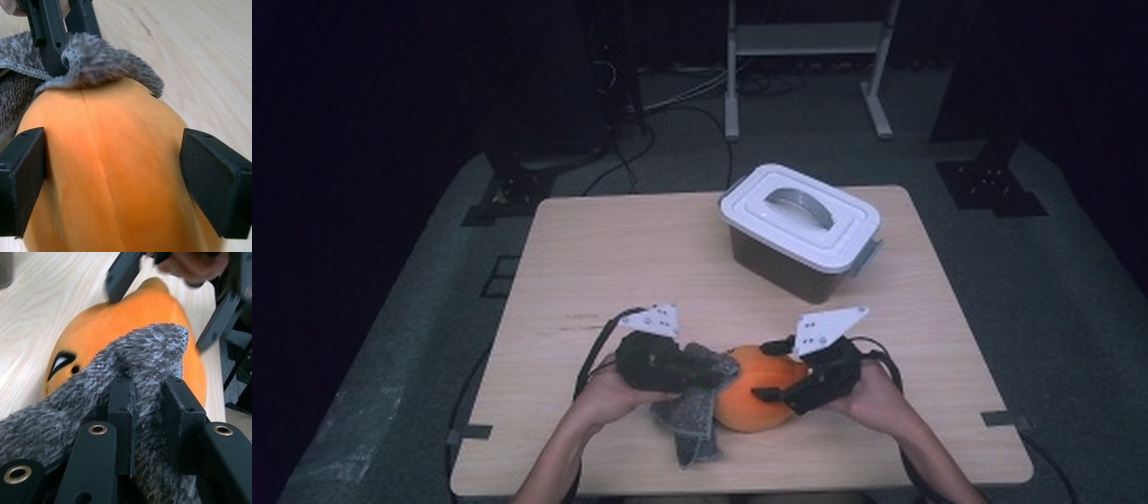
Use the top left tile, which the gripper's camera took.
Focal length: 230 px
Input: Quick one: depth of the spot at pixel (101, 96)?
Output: 0.115 m
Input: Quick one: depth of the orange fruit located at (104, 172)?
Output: 0.082 m
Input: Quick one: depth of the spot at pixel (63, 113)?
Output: 0.103 m
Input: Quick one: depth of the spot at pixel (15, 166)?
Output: 0.062 m
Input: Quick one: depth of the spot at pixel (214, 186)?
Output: 0.076 m
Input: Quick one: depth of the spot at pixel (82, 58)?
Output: 0.105 m
